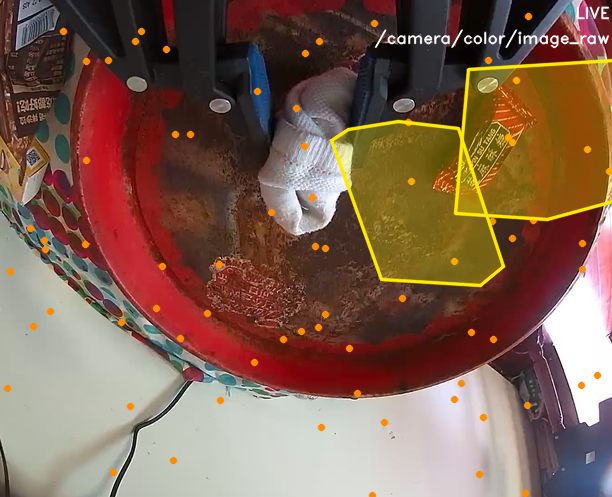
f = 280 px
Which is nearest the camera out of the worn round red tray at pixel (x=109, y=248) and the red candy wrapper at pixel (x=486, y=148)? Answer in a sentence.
It looks like the red candy wrapper is nearer.

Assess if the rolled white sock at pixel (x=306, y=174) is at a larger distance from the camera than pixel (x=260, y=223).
No

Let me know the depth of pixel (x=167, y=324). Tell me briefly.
Approximately 206 mm.

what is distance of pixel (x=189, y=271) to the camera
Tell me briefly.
Approximately 209 mm.

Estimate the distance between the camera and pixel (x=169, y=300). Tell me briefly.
Roughly 212 mm.

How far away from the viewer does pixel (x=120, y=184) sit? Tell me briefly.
About 156 mm from the camera.

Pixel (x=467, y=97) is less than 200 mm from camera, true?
Yes

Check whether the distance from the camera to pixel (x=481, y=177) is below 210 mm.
Yes

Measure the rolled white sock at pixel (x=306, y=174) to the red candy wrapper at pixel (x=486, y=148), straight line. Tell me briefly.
Roughly 84 mm.

